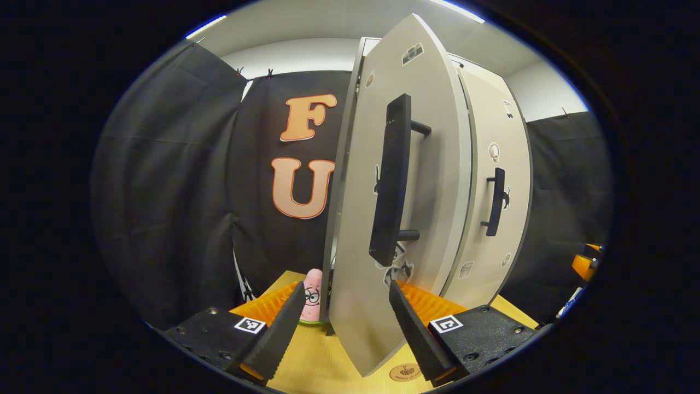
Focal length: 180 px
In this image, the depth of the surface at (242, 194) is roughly 75cm.
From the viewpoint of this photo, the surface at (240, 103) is 72cm away.
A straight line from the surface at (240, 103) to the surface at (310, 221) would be 88cm long.
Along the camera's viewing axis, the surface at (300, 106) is 79cm out.
